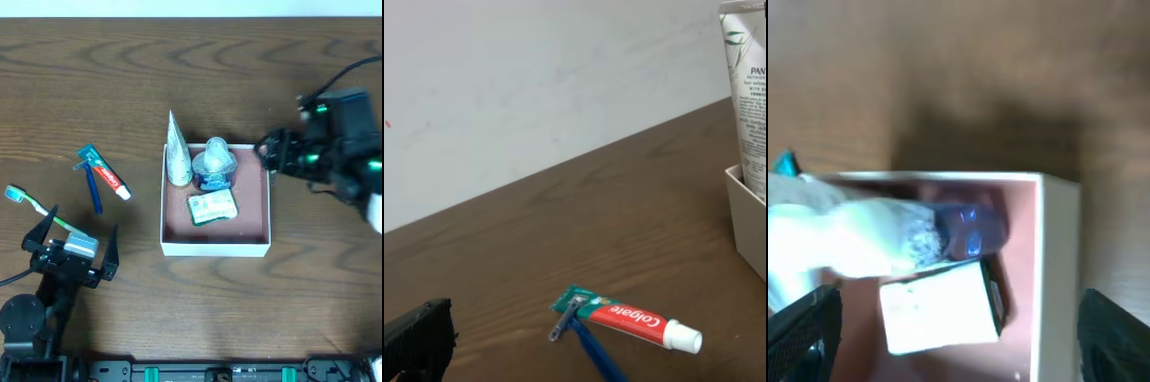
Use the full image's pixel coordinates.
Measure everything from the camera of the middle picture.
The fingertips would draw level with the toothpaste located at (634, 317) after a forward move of 5.2 in.
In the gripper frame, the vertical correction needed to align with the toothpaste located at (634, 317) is 5.5 in down.
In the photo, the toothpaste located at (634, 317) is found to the right of the gripper.
